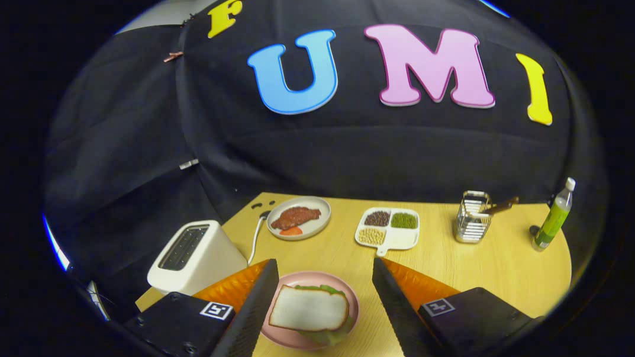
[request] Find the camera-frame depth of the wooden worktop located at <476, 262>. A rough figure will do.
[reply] 265mm.
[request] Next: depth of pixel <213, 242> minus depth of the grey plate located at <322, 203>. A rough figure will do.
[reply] -289mm.
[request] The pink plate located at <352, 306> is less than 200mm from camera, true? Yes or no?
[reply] No.
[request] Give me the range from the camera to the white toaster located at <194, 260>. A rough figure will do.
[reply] 236mm.
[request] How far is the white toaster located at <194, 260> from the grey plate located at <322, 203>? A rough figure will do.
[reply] 415mm.
